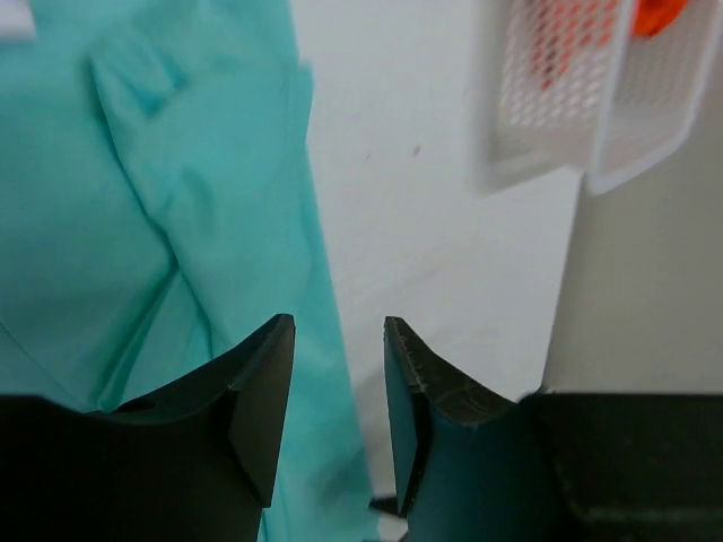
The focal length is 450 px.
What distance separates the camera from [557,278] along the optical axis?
698mm

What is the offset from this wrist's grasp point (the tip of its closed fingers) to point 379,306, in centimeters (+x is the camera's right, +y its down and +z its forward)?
(2.7, 1.0, 22.6)

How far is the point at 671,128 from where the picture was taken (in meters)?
0.54

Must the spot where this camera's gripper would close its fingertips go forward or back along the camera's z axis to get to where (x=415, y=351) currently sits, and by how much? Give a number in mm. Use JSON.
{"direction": "back", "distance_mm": 42}

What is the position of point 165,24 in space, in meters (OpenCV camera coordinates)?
(-0.085, -0.114, 0.199)

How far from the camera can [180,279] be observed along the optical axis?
9.38 inches

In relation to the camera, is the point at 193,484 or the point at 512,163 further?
the point at 512,163

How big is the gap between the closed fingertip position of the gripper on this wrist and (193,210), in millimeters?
124

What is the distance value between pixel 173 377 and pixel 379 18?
0.26 meters

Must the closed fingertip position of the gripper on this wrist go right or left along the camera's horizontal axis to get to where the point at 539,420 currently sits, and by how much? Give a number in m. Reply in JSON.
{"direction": "right", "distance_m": 0.019}

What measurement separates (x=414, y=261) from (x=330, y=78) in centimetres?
17.7

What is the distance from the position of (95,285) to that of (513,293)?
0.50 m

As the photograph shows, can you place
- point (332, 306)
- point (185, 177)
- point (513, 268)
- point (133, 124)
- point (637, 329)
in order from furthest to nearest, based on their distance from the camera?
1. point (637, 329)
2. point (513, 268)
3. point (332, 306)
4. point (185, 177)
5. point (133, 124)

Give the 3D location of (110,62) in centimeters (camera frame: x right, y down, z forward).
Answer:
(-10.3, -9.1, 18.7)

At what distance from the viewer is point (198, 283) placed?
0.796ft

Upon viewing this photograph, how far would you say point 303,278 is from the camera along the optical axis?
0.30 m

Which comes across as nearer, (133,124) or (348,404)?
(133,124)

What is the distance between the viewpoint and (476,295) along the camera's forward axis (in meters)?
0.50

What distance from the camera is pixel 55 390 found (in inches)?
8.21

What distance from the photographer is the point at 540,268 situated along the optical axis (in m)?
0.63

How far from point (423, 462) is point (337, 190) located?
0.829 ft

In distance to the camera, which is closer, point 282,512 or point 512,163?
point 282,512

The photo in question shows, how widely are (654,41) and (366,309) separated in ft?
1.66

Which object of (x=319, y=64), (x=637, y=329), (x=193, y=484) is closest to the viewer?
(x=193, y=484)

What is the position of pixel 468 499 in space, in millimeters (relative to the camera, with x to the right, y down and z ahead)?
(14, 26, 52)

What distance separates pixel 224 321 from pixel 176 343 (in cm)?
3.0

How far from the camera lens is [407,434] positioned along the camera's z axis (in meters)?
0.08
